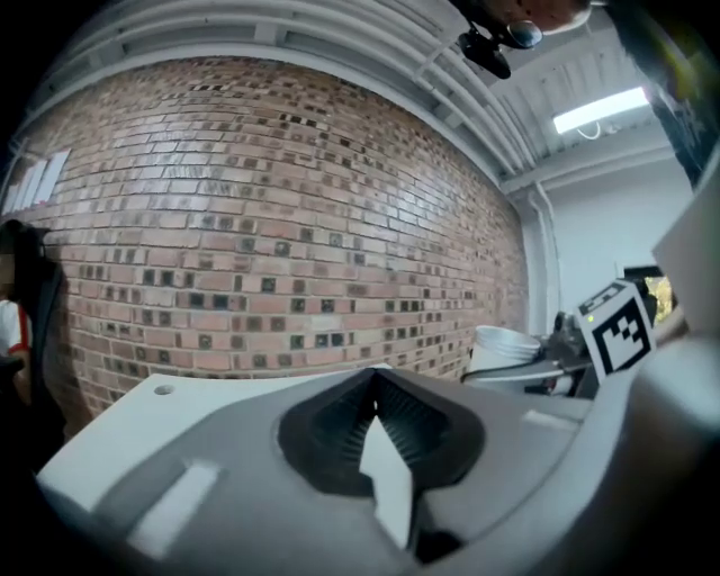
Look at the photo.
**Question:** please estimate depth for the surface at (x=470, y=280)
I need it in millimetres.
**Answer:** Somewhere near 966 mm.

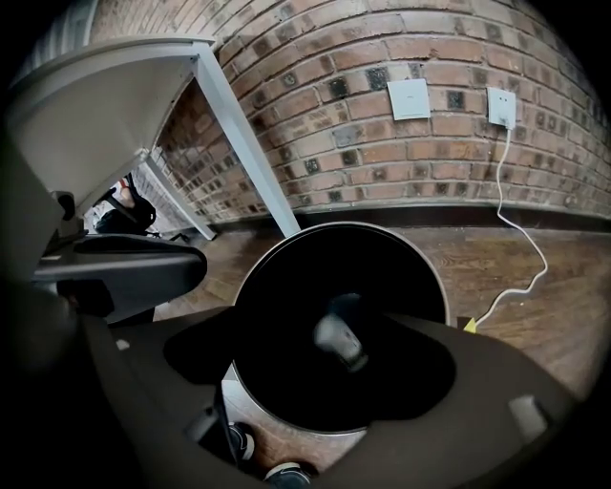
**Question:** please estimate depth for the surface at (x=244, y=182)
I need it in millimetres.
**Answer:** Somewhere near 520 mm.

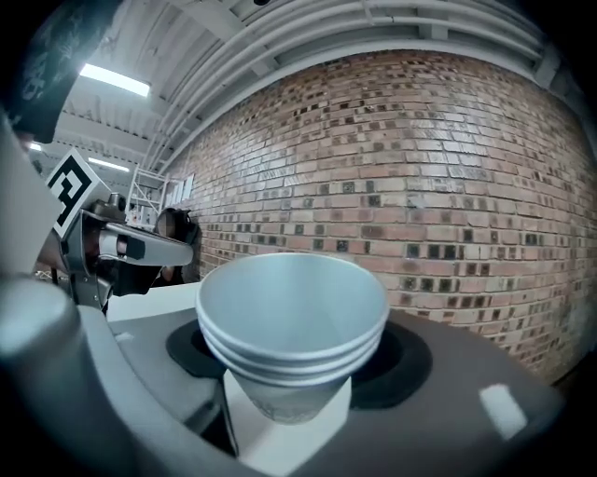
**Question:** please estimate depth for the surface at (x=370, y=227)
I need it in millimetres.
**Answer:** Somewhere near 465 mm.

